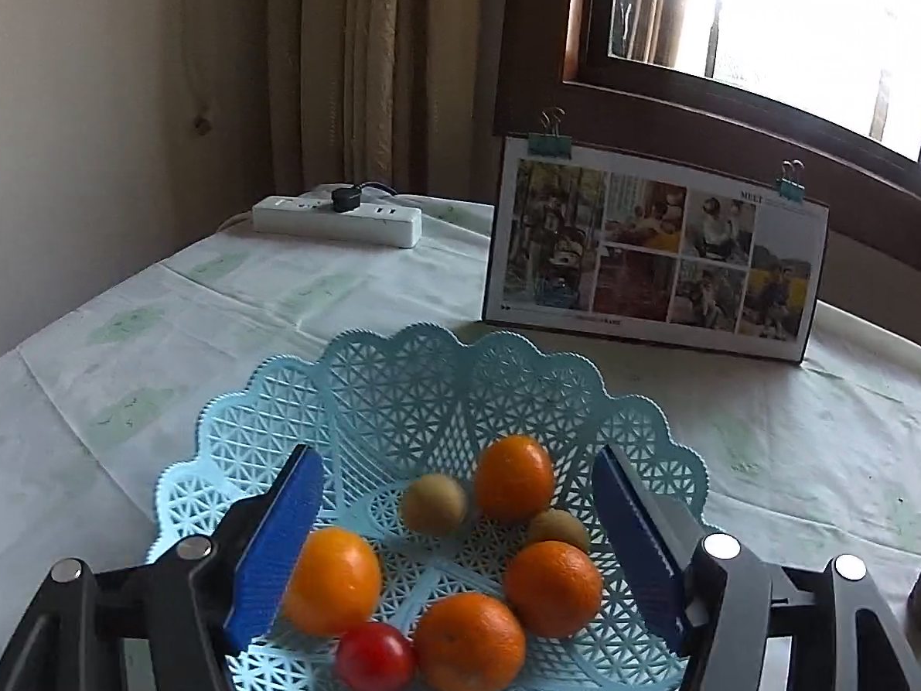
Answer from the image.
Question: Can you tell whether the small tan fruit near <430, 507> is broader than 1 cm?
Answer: Yes

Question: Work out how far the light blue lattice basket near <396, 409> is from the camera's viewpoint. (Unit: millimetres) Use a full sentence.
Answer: The range from the camera to the light blue lattice basket near <396, 409> is 244 mm.

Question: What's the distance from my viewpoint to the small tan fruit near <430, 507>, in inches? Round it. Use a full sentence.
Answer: The estimated depth of the small tan fruit near <430, 507> from the camera is 7 in.

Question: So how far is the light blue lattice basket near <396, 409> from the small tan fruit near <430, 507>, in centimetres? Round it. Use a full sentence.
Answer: The distance separating the light blue lattice basket near <396, 409> and the small tan fruit near <430, 507> is roughly 7 cm.

